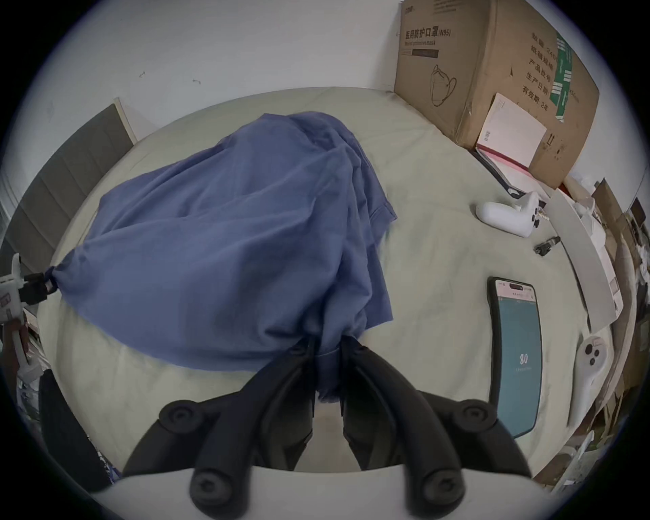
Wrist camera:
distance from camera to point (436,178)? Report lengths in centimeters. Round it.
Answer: 22 centimeters
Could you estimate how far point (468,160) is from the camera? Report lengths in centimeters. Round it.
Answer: 26 centimeters
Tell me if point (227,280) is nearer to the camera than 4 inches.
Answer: no
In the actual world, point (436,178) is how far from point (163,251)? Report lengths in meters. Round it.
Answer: 0.34 meters
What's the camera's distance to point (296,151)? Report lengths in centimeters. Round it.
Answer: 21 centimeters
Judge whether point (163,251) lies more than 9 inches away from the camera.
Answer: no
